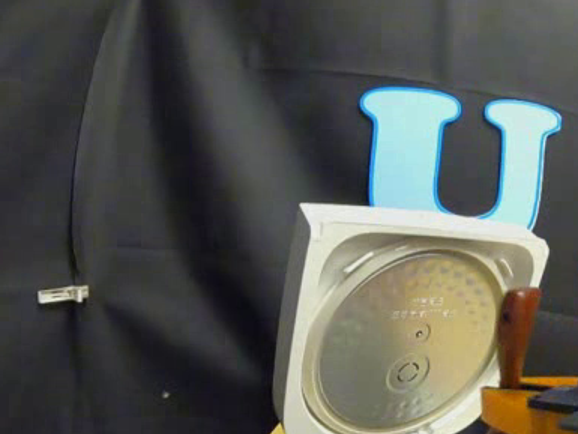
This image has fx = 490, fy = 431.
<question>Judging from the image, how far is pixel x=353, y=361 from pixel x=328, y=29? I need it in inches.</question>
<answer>26.2 inches</answer>
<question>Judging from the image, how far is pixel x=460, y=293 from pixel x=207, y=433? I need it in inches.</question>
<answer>25.2 inches</answer>
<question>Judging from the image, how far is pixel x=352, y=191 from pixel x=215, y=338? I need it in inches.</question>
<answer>14.6 inches</answer>
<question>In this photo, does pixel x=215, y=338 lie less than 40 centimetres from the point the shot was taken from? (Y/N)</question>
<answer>N</answer>
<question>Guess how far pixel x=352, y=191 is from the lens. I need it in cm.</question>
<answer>About 77.5 centimetres.</answer>
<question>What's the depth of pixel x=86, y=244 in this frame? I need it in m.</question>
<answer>Roughly 0.820 metres.</answer>
